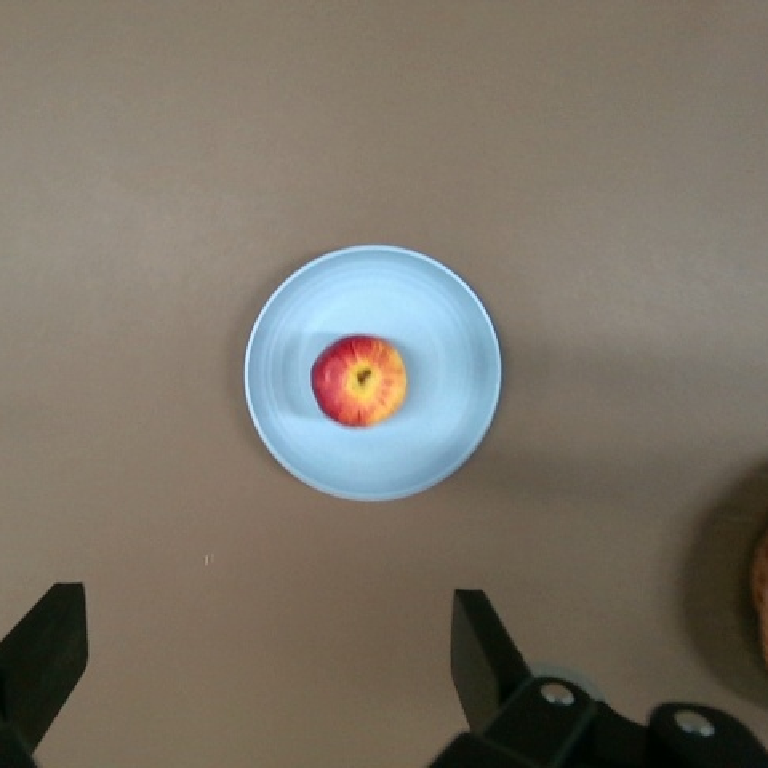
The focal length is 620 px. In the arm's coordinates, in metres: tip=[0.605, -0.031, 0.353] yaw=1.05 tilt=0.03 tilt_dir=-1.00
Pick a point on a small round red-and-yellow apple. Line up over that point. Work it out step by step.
Small round red-and-yellow apple: at (359, 376)
Spot straight below the gripper: (302, 418)
Offset right in the picture ≈ 0.043 m
Offset up in the picture ≈ 0.040 m
Picture right, in the arm's axes = (cos(yaw), sin(yaw)) = (cos(1.05), sin(1.05)) = (0.498, 0.867)
Picture up, in the arm's axes = (-sin(yaw), cos(yaw)) = (-0.867, 0.498)
Move = offset right × picture right + offset up × picture up = 0.043 × (0.498, 0.867) + 0.040 × (-0.867, 0.498) = (-0.013, 0.057) m
Target = tip + move = (0.605, -0.031) + (-0.013, 0.057) = (0.592, 0.026) m
Distance to move = √((-0.013)² + 0.057²) = 0.058 m
Lined up to begin with (within 0.02 m)? 0.058 ≥ 0.02, so no
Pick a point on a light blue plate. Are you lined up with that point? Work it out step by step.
Light blue plate: at (388, 292)
Spot straight below the gripper: (302, 418)
Offset right in the picture ≈ 0.070 m
Offset up in the picture ≈ 0.101 m
Picture right, in the arm's axes = (cos(yaw), sin(yaw)) = (cos(1.05), sin(1.05)) = (0.498, 0.867)
Picture up, in the arm's axes = (-sin(yaw), cos(yaw)) = (-0.867, 0.498)
Move = offset right × picture right + offset up × picture up = 0.070 × (0.498, 0.867) + 0.101 × (-0.867, 0.498) = (-0.053, 0.111) m
Target = tip + move = (0.605, -0.031) + (-0.053, 0.111) = (0.552, 0.080) m
Distance to move = √((-0.053)² + 0.111²) = 0.123 m
Lined up (within 0.02 m)? 0.123 ≥ 0.02, so no
